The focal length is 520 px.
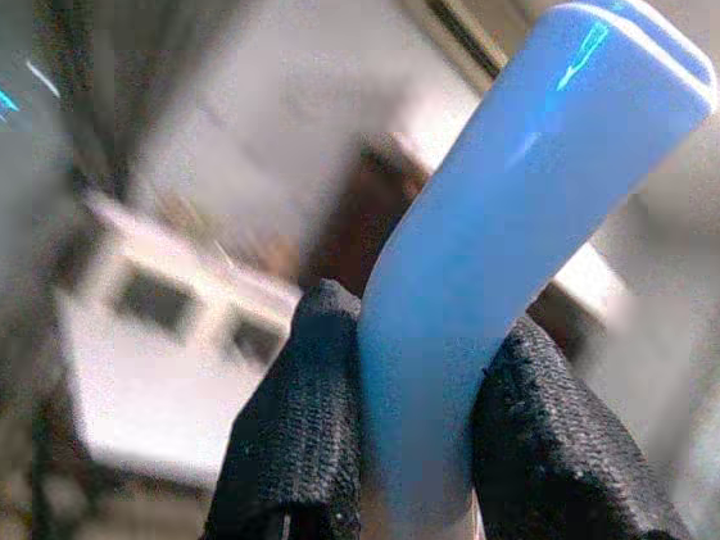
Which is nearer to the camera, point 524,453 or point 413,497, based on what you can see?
point 524,453

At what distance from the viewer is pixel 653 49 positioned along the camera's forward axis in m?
0.063

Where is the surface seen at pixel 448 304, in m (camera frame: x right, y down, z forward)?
(0.012, 0.005, 0.070)

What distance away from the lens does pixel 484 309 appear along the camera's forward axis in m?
0.069

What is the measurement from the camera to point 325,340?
0.074m

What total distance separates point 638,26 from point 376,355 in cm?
5.6

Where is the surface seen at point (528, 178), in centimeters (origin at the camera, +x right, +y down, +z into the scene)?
(2.1, -1.1, 6.6)

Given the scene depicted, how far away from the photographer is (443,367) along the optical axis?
7.2cm

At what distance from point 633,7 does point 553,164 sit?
2.4 centimetres

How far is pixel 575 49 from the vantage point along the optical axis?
0.063 meters

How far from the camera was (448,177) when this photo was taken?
2.81 inches

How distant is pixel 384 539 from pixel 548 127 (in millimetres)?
66

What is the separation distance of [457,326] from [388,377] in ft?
0.042

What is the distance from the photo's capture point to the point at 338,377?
67 millimetres

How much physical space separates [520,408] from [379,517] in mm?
34

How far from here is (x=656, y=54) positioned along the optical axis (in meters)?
0.063

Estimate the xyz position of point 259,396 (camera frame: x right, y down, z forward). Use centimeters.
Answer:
(-1.3, 1.6, 6.6)

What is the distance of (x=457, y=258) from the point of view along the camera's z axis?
68 mm

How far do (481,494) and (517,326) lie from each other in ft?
0.077
